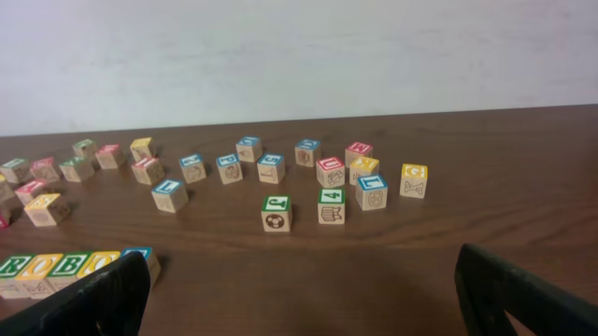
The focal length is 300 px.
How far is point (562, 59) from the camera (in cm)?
54.6
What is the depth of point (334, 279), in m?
0.289
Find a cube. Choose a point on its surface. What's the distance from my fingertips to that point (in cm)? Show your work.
Where the fingertips would meet: pixel (295, 277), depth ~ 9.5 cm
Cube: pixel (277, 210), depth ~ 33.6 cm
Forward = object depth - fingertip depth = 33.6 - 9.5 = 24.1 cm
Right of the fingertips ~ -2.1 cm
Down from the fingertips ~ 1.4 cm
Total distance = sqrt(forward**2 + right**2 + down**2) = sqrt(24.1**2 + (-2.1)**2 + 1.4**2) = 24.2 cm
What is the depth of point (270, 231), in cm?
35.1
